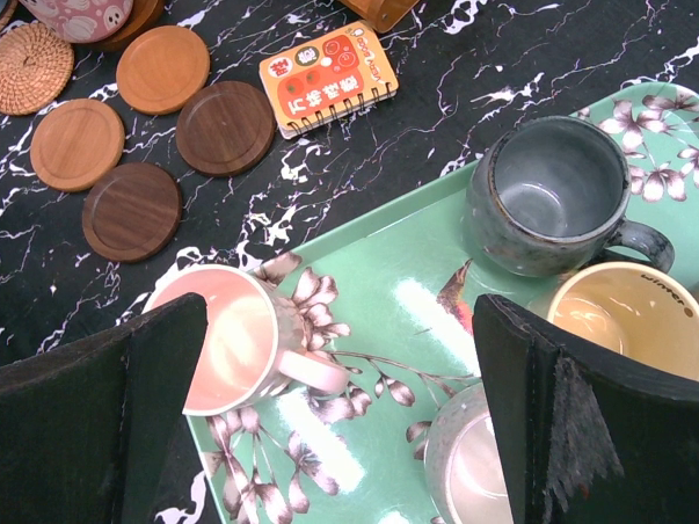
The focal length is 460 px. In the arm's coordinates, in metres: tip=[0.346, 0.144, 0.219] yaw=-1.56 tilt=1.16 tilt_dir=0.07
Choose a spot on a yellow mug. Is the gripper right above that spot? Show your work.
Yellow mug: pixel (624, 315)
Where the gripper would land: (383, 344)
Offset right in the picture ≈ 0.160 m
Offset up in the picture ≈ 0.013 m
Picture right, in the arm's axes = (cos(yaw), sin(yaw)) = (cos(-1.56), sin(-1.56)) = (0.011, -1.000)
Picture up, in the arm's axes = (-sin(yaw), cos(yaw)) = (1.000, 0.011)
Move = offset right × picture right + offset up × picture up = 0.160 × (0.011, -1.000) + 0.013 × (1.000, 0.011) = (0.015, -0.160) m
Target = tip + move = (0.346, 0.144) + (0.015, -0.160) = (0.361, -0.016) m
Distance to move = √(0.015² + (-0.160)²) = 0.161 m
Lined up (within 0.02 m)? 0.161 ≥ 0.02, so no
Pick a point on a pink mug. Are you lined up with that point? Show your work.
Pink mug: pixel (224, 339)
Where the gripper would land: (383, 344)
Offset right in the picture ≈ -0.119 m
Offset up in the picture ≈ 0.006 m
Picture right, in the arm's axes = (cos(yaw), sin(yaw)) = (cos(-1.56), sin(-1.56)) = (0.011, -1.000)
Picture up, in the arm's axes = (-sin(yaw), cos(yaw)) = (1.000, 0.011)
Move = offset right × picture right + offset up × picture up = -0.119 × (0.011, -1.000) + 0.006 × (1.000, 0.011) = (0.005, 0.119) m
Target = tip + move = (0.346, 0.144) + (0.005, 0.119) = (0.351, 0.263) m
Distance to move = √(0.005² + 0.119²) = 0.119 m
Lined up (within 0.02 m)? 0.119 ≥ 0.02, so no
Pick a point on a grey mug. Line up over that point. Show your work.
Grey mug: pixel (548, 199)
Where the gripper would land: (383, 344)
Offset right in the picture ≈ 0.128 m
Offset up in the picture ≈ 0.105 m
Picture right, in the arm's axes = (cos(yaw), sin(yaw)) = (cos(-1.56), sin(-1.56)) = (0.011, -1.000)
Picture up, in the arm's axes = (-sin(yaw), cos(yaw)) = (1.000, 0.011)
Move = offset right × picture right + offset up × picture up = 0.128 × (0.011, -1.000) + 0.105 × (1.000, 0.011) = (0.106, -0.127) m
Target = tip + move = (0.346, 0.144) + (0.106, -0.127) = (0.452, 0.017) m
Distance to move = √(0.106² + (-0.127)²) = 0.165 m
Lined up before the move (within 0.02 m)? 0.165 ≥ 0.02, so no
